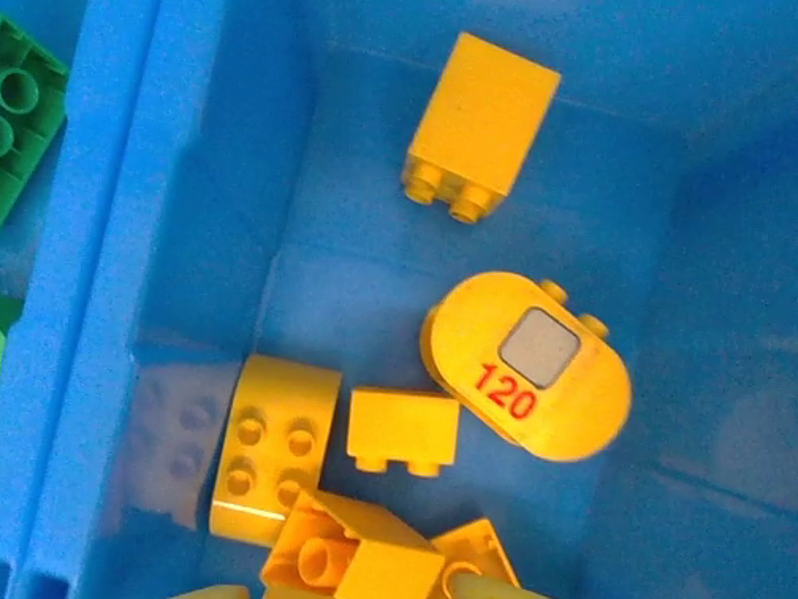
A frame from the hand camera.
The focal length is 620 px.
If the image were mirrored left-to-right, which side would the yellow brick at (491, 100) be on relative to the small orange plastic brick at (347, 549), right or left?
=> left
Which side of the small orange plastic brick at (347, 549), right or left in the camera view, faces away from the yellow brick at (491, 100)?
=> left
